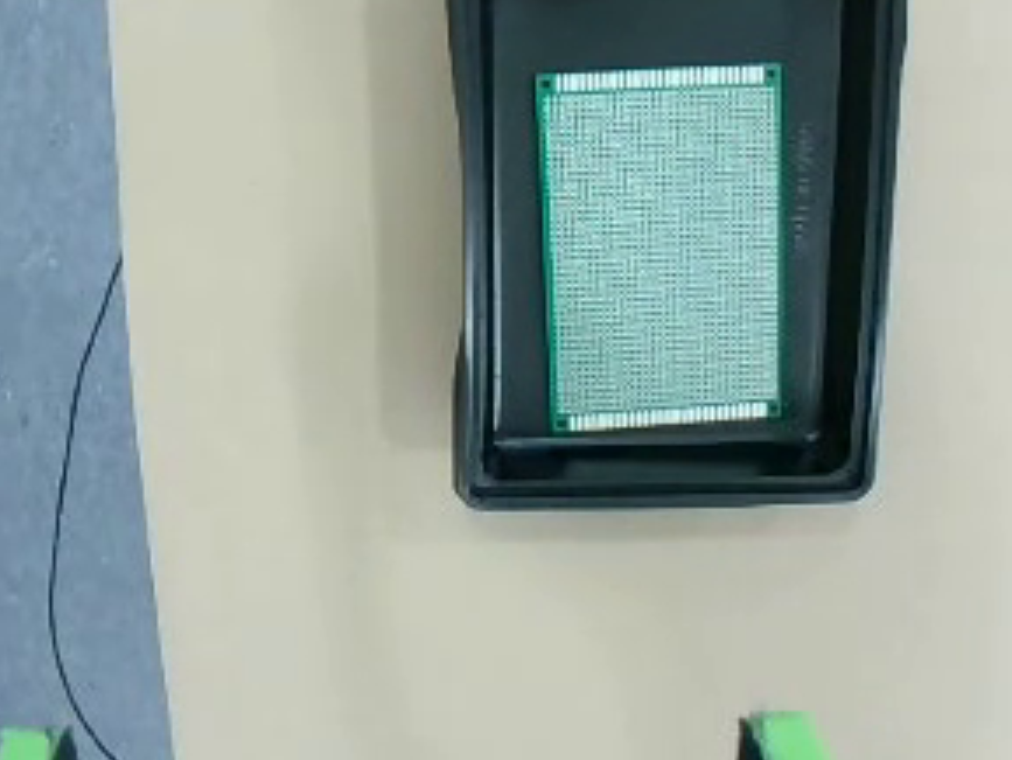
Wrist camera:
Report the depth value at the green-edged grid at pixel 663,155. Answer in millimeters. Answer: 397
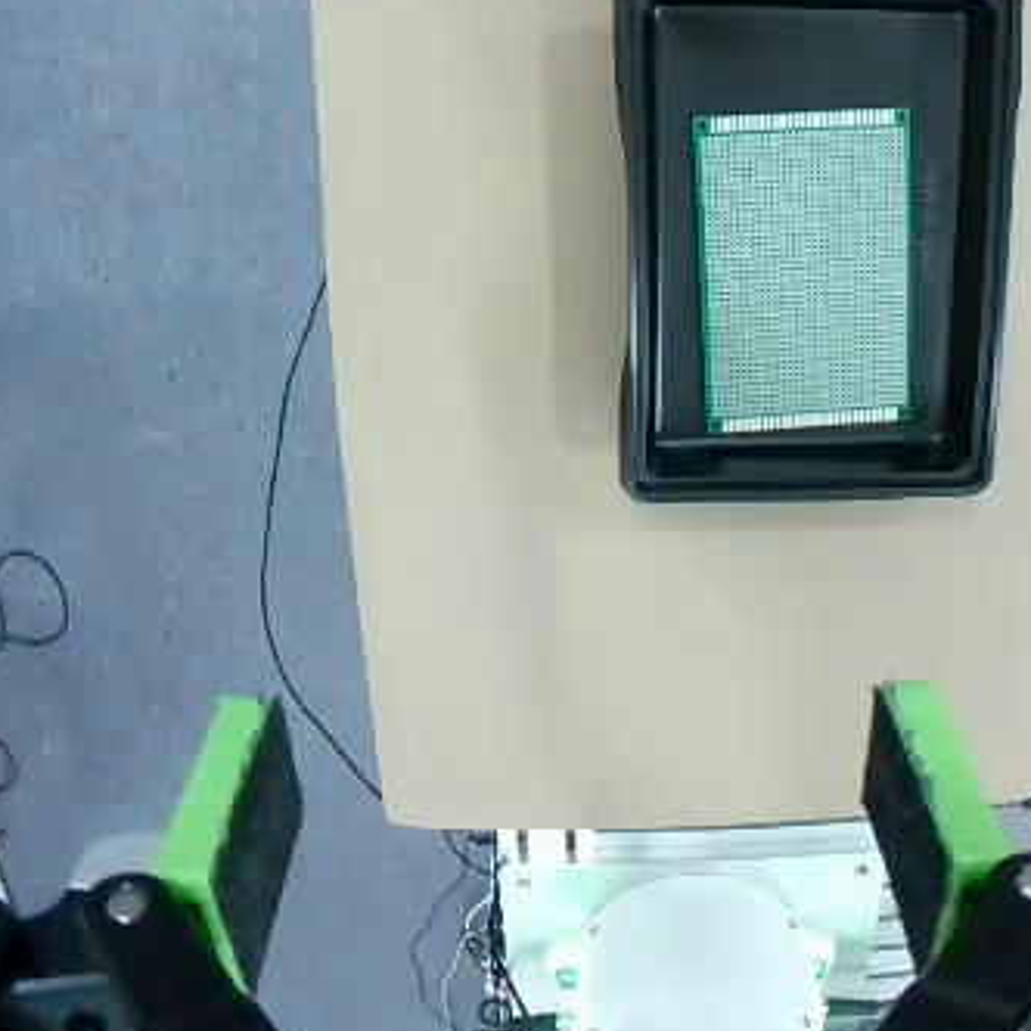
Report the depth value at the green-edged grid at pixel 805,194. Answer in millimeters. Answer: 398
